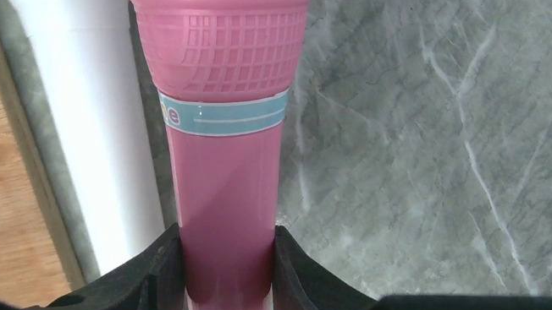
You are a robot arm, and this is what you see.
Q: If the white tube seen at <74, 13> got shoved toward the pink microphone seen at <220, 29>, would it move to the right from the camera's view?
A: yes
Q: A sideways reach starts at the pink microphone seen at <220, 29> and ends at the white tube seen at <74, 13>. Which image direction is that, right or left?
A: left
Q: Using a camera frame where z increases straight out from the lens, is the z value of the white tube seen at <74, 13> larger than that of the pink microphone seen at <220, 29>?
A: yes
